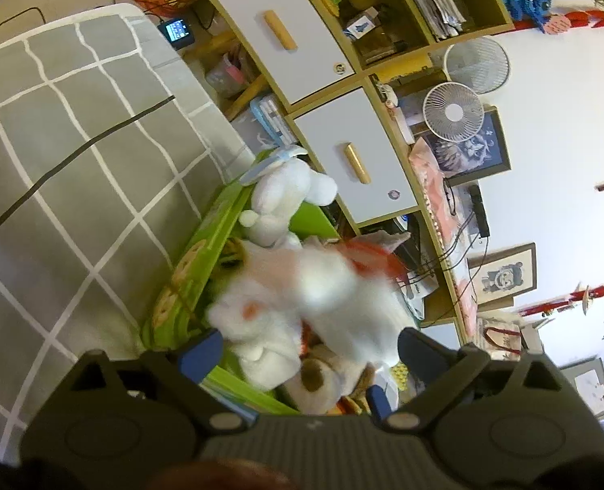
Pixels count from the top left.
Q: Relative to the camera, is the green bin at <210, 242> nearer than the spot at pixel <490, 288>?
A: yep
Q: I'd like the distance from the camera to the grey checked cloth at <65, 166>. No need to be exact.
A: 150mm
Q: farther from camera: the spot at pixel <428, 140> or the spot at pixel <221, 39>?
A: the spot at pixel <428, 140>
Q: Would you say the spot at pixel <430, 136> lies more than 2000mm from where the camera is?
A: nope
